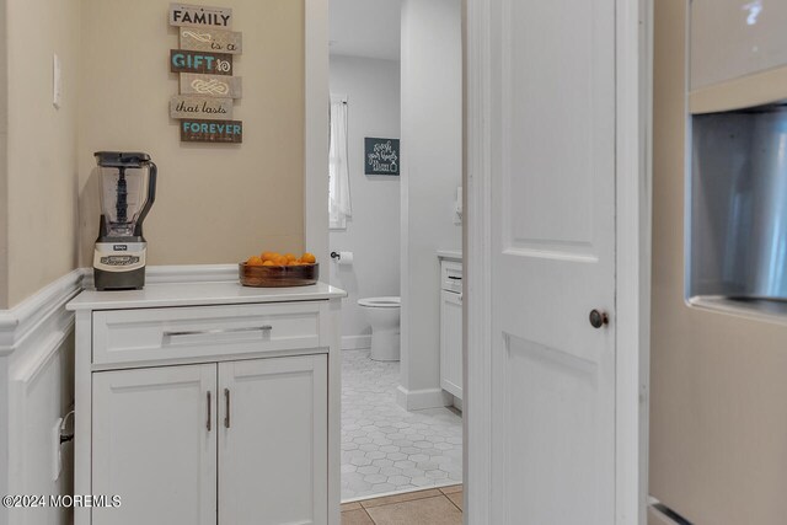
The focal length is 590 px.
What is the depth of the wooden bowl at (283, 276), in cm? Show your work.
Edge pixels: (238, 274), (318, 275)
Physical size ≈ 27.8 cm
Apparent size = √((318 − 238)² + (275 − 274)²) = 80 px
Distance = focal length × physical size / apparent size = 590 × 27.8 / 80 = 205.0 cm
